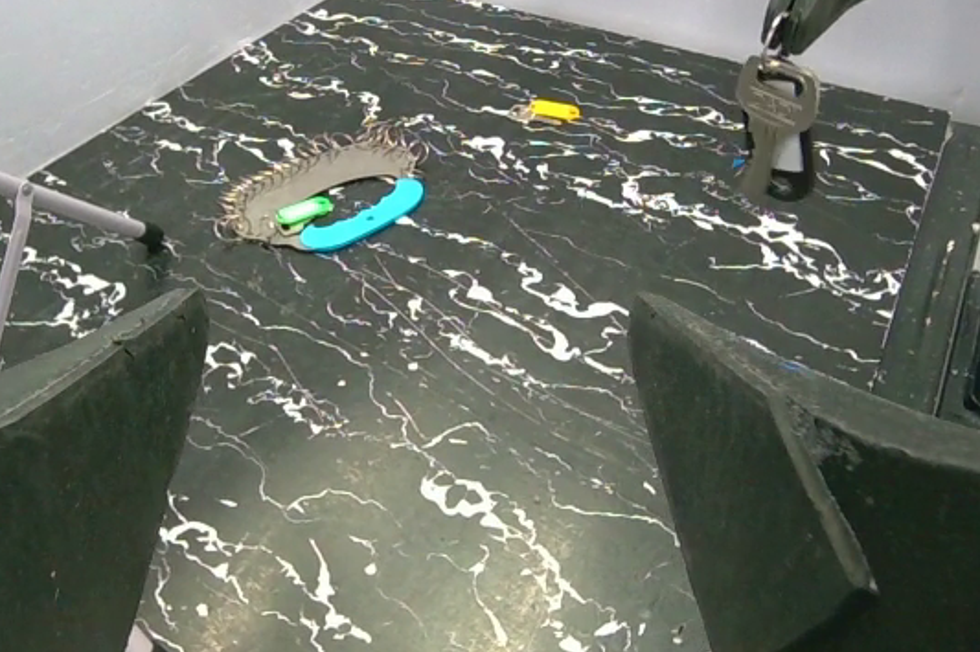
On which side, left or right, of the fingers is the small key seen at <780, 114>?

right

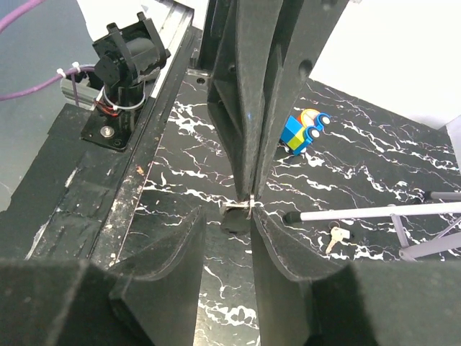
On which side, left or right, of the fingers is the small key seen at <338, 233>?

right

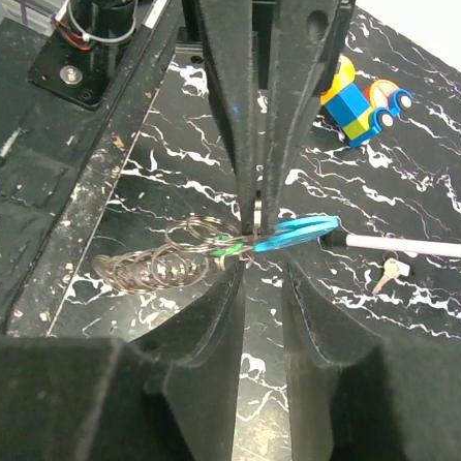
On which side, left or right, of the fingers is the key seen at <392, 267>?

right

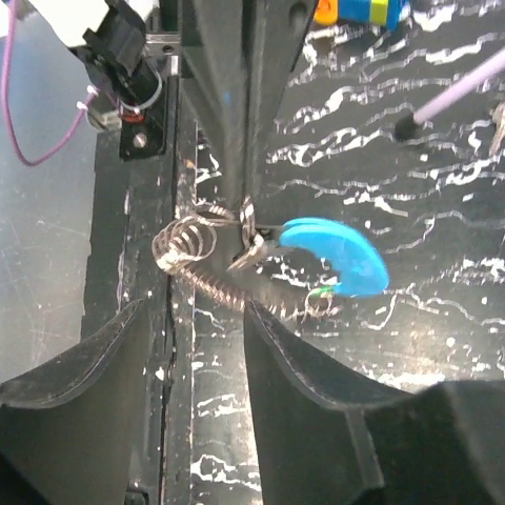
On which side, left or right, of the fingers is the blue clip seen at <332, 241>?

right

